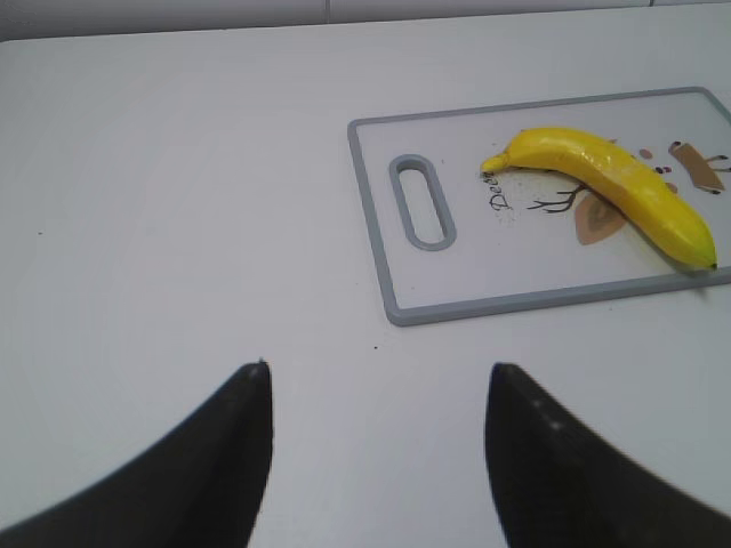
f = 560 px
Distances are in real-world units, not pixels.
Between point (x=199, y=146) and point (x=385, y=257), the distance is 0.214 metres.
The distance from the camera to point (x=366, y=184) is 0.480 metres.
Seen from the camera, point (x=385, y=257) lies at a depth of 0.428 metres.
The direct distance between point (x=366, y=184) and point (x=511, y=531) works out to 0.394 metres.
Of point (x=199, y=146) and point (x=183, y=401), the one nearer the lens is point (x=183, y=401).
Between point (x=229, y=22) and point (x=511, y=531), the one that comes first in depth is point (x=511, y=531).
